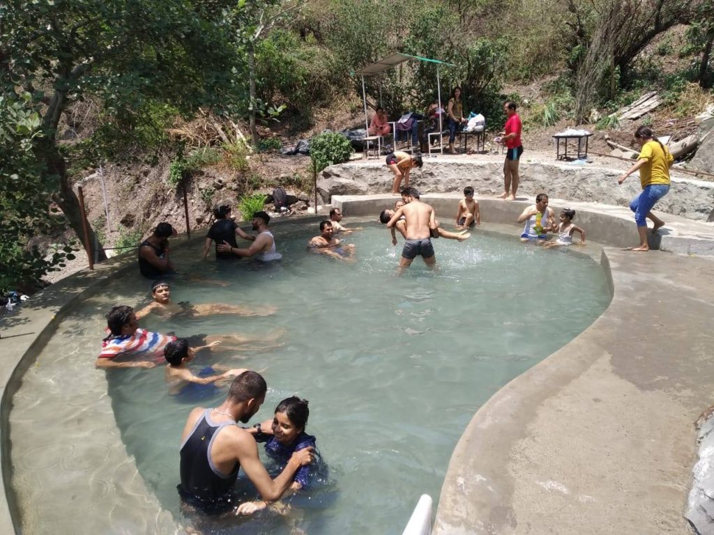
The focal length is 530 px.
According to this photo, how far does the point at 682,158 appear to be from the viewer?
10.4 meters

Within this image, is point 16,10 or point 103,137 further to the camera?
point 103,137

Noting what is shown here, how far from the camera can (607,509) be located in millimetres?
2682

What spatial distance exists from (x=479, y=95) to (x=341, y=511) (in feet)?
51.1

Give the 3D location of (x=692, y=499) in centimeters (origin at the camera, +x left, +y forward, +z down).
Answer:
(-162, 258, 112)

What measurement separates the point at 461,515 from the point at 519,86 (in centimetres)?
1817

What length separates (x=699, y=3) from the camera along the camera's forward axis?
14812 millimetres

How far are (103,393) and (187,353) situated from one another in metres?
0.83

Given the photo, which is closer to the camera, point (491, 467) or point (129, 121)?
point (491, 467)

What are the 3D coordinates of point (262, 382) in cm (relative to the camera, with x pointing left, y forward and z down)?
(58, 327, 70)

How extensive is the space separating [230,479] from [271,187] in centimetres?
1162

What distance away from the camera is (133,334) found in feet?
16.7

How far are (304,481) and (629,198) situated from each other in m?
8.21

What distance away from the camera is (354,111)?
2027cm

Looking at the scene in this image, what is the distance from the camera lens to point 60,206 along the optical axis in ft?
26.7

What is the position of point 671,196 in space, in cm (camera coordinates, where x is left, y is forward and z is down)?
(-494, 841, -112)

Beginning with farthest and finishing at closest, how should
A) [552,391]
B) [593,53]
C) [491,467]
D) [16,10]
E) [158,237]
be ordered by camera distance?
[593,53] → [158,237] → [16,10] → [552,391] → [491,467]

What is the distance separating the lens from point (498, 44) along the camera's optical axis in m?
16.2

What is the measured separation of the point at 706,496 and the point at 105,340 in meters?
4.77

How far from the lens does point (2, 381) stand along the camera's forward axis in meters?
4.52

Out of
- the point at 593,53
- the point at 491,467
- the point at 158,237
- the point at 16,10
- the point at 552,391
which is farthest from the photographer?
the point at 593,53

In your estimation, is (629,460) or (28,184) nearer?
(629,460)

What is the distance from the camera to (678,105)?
1299 cm
